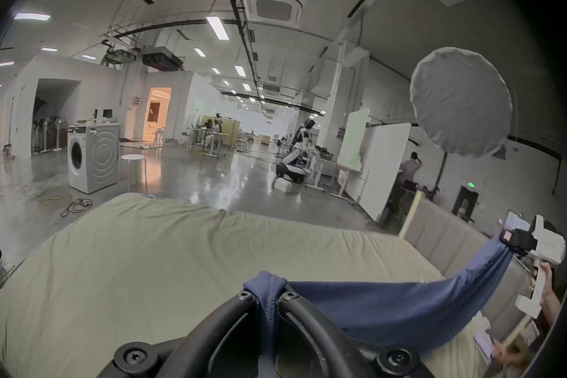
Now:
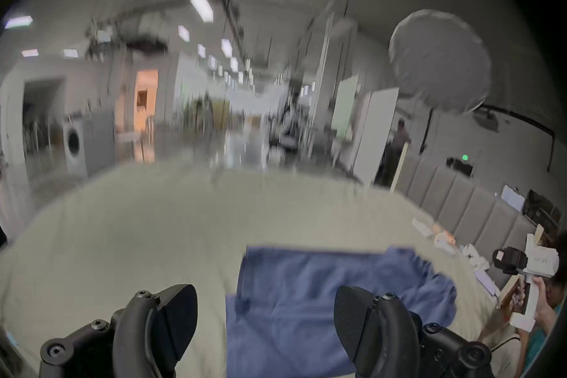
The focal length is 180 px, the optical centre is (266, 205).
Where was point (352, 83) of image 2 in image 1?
[363, 114]
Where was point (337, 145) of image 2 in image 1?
[344, 174]
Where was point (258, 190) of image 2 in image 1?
[259, 263]
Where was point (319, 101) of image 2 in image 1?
[329, 130]
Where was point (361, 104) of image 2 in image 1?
[371, 135]
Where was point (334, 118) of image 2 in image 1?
[342, 147]
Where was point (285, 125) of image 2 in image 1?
[293, 155]
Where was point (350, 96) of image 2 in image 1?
[361, 128]
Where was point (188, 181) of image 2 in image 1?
[180, 244]
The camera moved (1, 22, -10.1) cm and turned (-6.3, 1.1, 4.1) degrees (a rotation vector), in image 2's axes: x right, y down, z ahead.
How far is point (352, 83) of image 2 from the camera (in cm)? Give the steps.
Same point in image 1: (363, 114)
Lens distortion: too large to triangulate
Estimated depth ≈ 317.6 cm
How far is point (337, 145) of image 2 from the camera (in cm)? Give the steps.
Same point in image 1: (344, 174)
Lens distortion: small
Without the rotation = (344, 174) rotated by (6.3, -1.1, -4.1) degrees = (339, 148)
Parallax in y = 148 - 145 = 3 px, too small to triangulate
Estimated depth ≈ 426.8 cm
